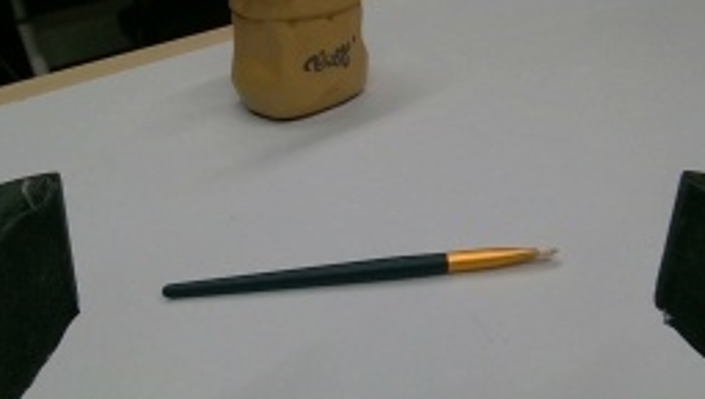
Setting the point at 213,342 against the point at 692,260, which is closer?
the point at 692,260

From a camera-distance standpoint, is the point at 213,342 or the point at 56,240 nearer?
the point at 56,240

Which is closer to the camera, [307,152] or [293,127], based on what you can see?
[307,152]

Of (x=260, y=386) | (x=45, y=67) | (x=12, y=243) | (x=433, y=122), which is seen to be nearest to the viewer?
(x=12, y=243)

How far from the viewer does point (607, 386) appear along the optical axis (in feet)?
0.61

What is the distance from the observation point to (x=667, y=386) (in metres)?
0.18

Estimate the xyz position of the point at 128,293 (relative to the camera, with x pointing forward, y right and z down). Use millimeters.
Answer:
(227, -87, 36)

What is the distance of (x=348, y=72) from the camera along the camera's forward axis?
0.35 m

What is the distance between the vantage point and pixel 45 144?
1.109 feet

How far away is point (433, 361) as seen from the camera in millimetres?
195

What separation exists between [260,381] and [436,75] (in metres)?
0.26

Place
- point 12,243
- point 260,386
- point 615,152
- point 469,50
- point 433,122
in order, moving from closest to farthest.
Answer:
point 12,243
point 260,386
point 615,152
point 433,122
point 469,50

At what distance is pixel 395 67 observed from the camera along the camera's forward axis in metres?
0.41

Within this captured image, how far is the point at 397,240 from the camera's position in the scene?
0.819 ft

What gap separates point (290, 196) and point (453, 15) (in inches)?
11.68

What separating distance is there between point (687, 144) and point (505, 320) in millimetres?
166

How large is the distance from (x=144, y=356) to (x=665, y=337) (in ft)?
0.57

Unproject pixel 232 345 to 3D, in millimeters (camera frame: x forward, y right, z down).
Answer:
(203, -41, 50)

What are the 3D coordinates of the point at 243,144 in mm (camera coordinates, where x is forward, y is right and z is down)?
(328, -61, -31)

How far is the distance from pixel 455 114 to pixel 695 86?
149 mm

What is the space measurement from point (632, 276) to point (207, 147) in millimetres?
216

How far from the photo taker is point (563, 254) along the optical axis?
0.24m

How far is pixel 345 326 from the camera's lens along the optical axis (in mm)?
209
